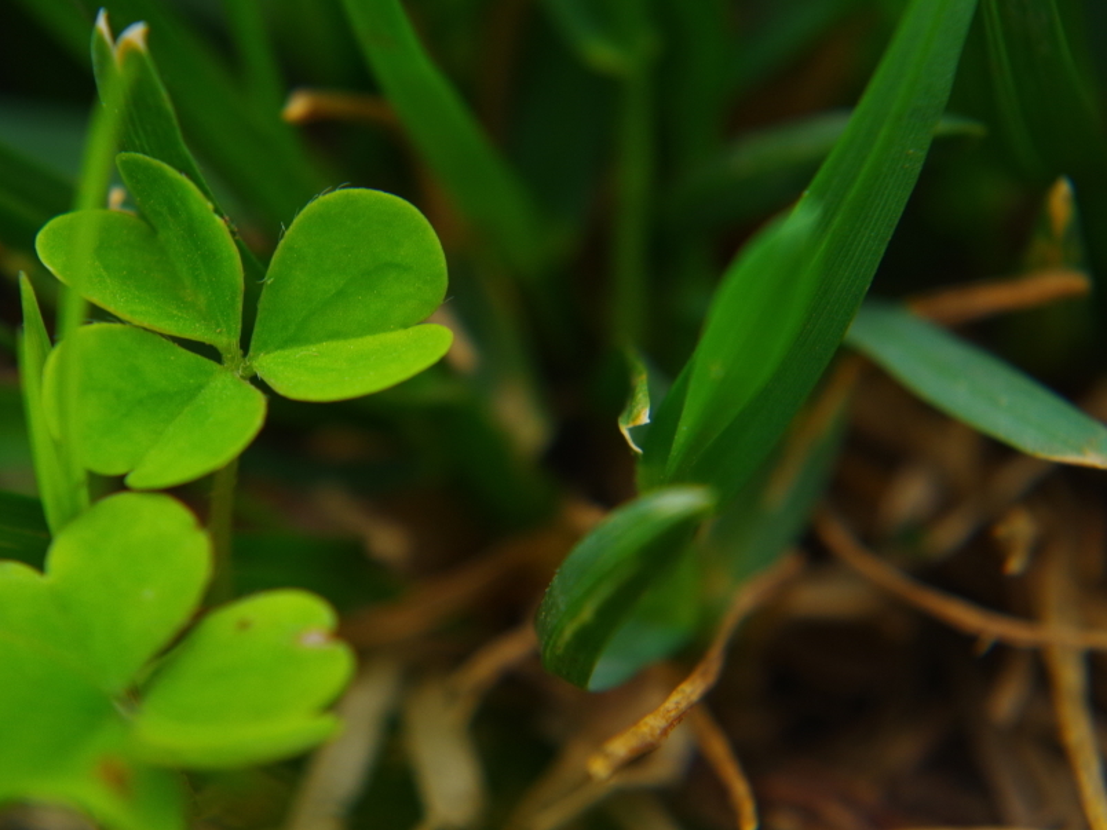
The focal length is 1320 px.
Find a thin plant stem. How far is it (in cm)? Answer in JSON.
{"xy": [75, 302], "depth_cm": 4.7}
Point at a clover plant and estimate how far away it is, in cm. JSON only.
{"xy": [149, 552], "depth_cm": 4.8}
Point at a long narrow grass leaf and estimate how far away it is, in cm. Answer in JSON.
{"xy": [37, 424], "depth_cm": 4.9}
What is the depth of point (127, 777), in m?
0.046
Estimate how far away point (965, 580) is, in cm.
7.6
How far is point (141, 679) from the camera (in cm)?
4.9
